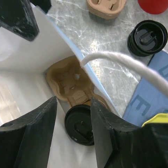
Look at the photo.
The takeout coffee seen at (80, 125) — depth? 277 mm
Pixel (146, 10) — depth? 440 mm
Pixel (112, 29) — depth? 434 mm
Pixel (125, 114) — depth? 406 mm
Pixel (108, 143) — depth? 62 mm
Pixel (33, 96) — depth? 262 mm
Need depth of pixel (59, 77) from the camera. 375 mm
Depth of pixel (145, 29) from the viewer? 374 mm
